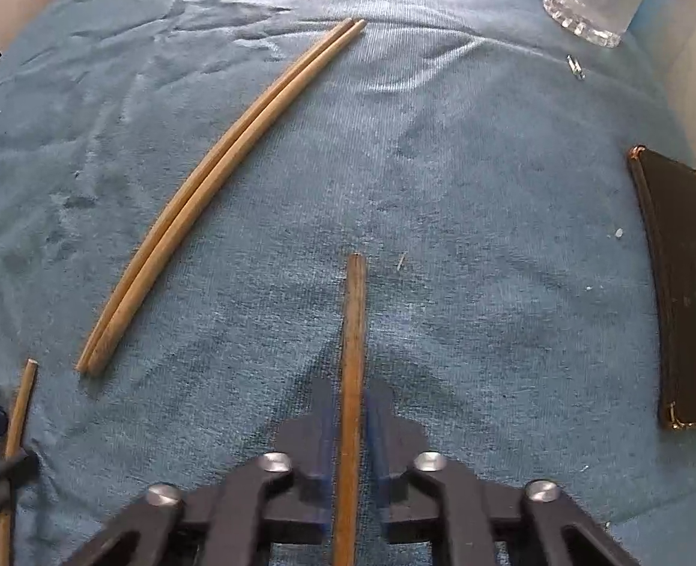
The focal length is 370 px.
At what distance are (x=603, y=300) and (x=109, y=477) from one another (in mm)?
226

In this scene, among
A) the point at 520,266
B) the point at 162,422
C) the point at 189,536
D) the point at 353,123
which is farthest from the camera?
the point at 353,123

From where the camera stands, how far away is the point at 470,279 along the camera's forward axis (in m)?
0.140

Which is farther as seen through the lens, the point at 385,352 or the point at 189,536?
the point at 385,352

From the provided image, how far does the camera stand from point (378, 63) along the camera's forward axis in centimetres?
17.9

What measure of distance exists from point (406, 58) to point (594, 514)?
0.247 metres

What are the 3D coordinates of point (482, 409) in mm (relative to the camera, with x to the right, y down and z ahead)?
(50, 46, 124)

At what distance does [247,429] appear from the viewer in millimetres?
121

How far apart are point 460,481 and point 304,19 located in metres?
0.255

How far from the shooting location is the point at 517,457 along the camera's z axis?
0.386ft

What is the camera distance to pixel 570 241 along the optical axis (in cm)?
14.6

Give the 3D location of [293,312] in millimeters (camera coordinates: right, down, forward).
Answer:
(-20, 11, 135)

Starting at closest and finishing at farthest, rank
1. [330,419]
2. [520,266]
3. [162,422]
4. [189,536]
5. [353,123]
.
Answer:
[189,536] → [330,419] → [162,422] → [520,266] → [353,123]

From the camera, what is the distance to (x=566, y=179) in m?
0.157

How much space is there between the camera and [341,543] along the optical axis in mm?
104

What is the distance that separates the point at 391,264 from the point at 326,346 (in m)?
0.040

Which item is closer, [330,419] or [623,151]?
[330,419]

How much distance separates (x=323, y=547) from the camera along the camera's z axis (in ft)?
0.351

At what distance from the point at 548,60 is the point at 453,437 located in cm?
23.9

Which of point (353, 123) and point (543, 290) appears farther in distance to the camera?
point (353, 123)

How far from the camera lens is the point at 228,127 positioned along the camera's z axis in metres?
0.163

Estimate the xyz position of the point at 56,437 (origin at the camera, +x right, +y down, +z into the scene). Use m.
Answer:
(-0.130, 0.067, 0.115)
